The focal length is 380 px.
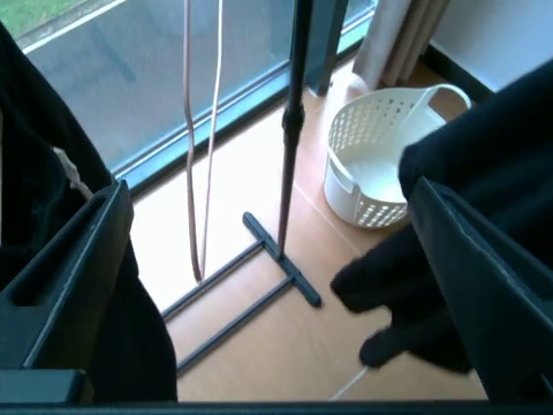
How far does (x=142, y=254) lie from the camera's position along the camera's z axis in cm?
122.3

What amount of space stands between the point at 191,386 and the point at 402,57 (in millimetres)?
1308

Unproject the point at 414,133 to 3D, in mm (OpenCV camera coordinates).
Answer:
(445, -244, 1271)

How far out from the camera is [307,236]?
1301 millimetres

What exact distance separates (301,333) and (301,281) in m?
0.159

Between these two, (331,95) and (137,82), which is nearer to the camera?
(137,82)

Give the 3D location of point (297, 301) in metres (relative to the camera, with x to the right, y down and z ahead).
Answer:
(0.064, 0.299, 1.216)

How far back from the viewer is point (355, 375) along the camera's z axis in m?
1.148

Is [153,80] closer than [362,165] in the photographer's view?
Yes

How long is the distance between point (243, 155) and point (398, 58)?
0.654 metres

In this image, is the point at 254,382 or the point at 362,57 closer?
the point at 254,382

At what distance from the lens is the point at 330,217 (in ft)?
4.389

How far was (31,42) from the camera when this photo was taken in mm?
777

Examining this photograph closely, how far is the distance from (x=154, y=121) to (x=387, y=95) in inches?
29.40

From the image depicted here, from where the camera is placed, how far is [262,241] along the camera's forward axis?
49.64 inches

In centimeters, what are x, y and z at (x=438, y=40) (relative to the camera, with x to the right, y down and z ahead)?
(61.4, -63.8, 148.8)

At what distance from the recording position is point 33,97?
0.370 m

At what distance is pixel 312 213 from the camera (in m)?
1.335

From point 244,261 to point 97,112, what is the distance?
0.640 m

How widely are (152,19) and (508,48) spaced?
1.169m

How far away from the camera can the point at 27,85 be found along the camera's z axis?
0.363m
